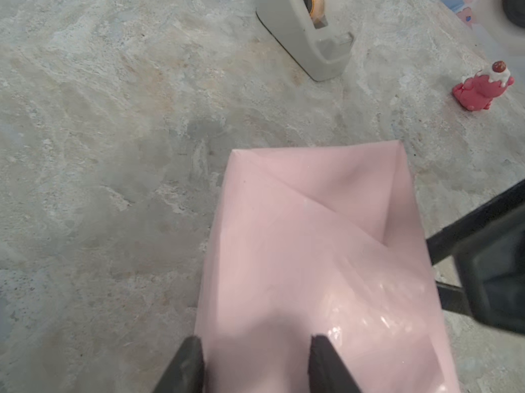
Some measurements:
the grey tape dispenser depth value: 35.8 centimeters
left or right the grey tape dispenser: Right
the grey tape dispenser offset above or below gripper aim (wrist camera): Up by 4.8 centimeters
